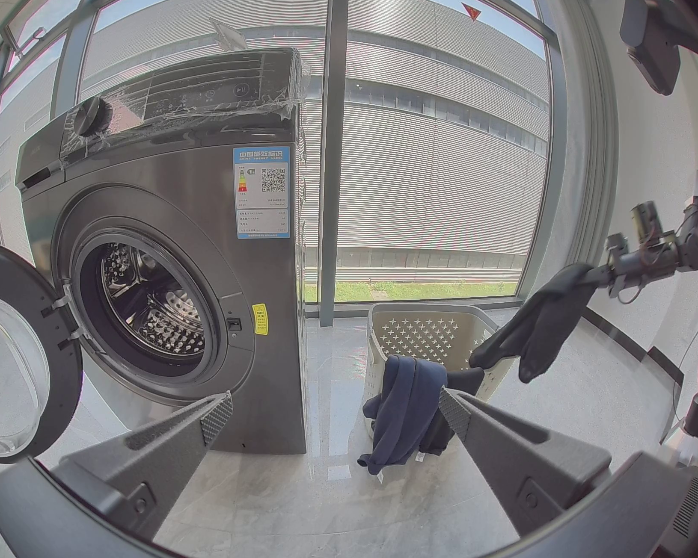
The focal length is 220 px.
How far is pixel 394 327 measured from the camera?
2.220 ft

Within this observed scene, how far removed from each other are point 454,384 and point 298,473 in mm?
465

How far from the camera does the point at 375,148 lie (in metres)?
0.950

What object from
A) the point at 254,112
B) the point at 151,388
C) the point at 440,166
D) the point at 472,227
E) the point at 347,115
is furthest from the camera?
the point at 472,227

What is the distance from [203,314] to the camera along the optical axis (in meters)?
0.295

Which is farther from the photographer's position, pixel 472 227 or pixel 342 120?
pixel 472 227

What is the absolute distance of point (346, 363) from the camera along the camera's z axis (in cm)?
88.5

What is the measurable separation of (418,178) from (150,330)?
1.219 m

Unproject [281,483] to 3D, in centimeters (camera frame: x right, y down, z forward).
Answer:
(-16.4, 53.6, 42.8)

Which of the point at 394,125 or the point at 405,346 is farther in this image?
the point at 394,125

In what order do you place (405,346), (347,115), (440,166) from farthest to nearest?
1. (440,166)
2. (347,115)
3. (405,346)

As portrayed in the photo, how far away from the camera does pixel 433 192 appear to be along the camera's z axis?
1.086m

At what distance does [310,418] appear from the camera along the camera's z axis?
2.066 ft

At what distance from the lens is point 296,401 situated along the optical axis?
0.396m

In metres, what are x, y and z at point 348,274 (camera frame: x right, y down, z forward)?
(-0.002, -0.025, 1.192)

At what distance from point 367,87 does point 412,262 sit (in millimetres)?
921

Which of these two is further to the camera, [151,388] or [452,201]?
[452,201]

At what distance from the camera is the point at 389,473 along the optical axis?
18.91 inches

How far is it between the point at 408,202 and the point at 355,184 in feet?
0.948

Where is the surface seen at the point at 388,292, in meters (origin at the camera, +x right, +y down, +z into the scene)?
(0.232, 0.079, 1.289)

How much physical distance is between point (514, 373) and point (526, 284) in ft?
2.995

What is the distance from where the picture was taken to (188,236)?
24.9 centimetres

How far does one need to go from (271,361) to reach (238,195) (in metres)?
0.262
